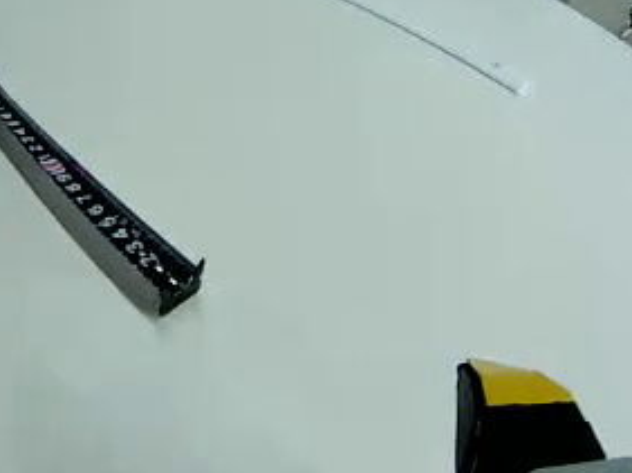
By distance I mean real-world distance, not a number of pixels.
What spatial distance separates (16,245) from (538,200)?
353mm

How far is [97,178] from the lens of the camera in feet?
0.788

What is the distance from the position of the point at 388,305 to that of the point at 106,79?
23.8cm

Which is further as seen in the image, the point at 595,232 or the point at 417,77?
the point at 417,77

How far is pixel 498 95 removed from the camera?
17.46 inches

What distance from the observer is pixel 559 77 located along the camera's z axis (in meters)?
0.538

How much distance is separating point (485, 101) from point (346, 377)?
12.42 inches

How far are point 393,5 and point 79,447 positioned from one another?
551mm

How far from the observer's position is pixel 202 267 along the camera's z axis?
0.678ft

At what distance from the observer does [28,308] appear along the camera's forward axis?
18.3 cm

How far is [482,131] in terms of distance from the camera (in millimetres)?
387

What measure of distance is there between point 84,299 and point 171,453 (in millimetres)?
81

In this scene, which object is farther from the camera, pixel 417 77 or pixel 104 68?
pixel 417 77

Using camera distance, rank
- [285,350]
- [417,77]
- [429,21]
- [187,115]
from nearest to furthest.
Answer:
[285,350]
[187,115]
[417,77]
[429,21]

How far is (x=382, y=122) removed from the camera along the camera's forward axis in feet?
1.150

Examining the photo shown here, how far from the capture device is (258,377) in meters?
0.201

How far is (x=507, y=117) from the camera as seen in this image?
1.368ft

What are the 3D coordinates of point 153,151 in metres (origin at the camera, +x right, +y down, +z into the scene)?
(-0.095, -0.049, 0.265)

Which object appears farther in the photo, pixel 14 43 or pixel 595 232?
pixel 595 232

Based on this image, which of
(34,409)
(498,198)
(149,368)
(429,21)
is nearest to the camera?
(34,409)

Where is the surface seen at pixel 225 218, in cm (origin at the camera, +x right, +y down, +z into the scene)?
(-4.8, -0.9, 25.0)

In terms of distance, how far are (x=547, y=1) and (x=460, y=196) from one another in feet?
2.595

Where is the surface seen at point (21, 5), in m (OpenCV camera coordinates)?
(-0.261, -0.206, 0.332)
